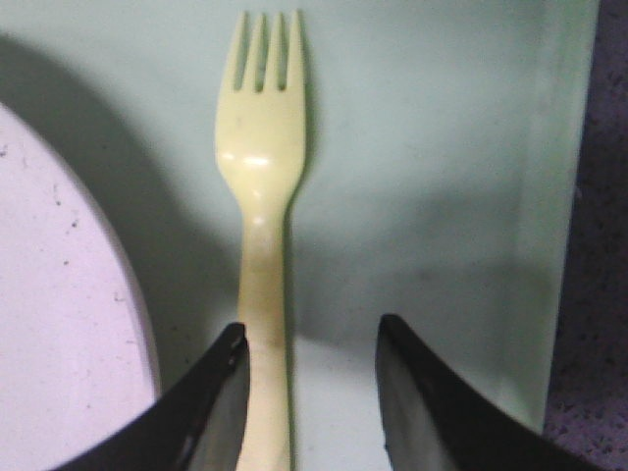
* **lens-to-point (36, 21) distance (inches):** 5.8
* **lens-to-point (204, 20) distance (inches):** 5.6
* **lens-to-point (601, 125) distance (inches):** 5.1
* **lens-to-point (87, 333) distance (inches):** 6.1
* **lens-to-point (73, 283) distance (inches):** 6.0
